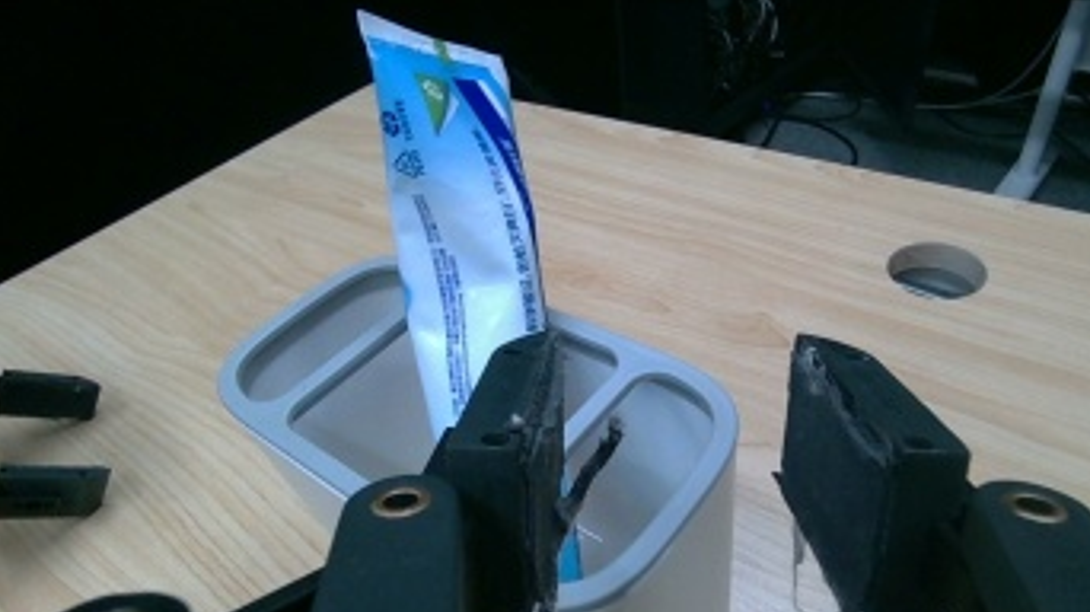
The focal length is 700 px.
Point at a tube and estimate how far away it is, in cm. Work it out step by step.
Position in the image: (460, 256)
Edge pixels: (392, 224), (527, 201)
Span in the image = √((527 − 392)² + (224 − 201)²) = 137 px
Physical span ≈ 3.7 cm
Distance from the camera = focal length × physical span / span in the image = 700 × 3.7 / 137 = 18.9 cm
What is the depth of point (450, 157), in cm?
17.1
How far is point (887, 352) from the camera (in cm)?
33.0
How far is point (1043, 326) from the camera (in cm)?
33.0
